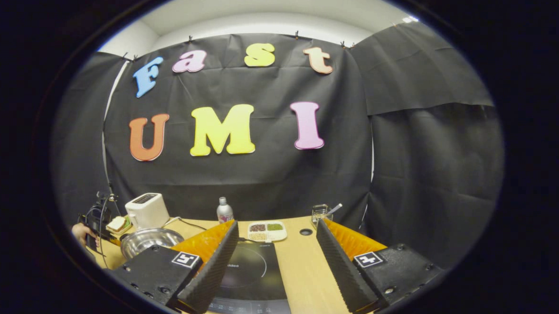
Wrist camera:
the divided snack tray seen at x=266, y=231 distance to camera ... 567 mm
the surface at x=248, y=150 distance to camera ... 806 mm
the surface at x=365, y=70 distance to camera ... 799 mm
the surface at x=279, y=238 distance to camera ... 504 mm
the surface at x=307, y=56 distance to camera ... 855 mm
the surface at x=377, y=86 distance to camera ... 733 mm
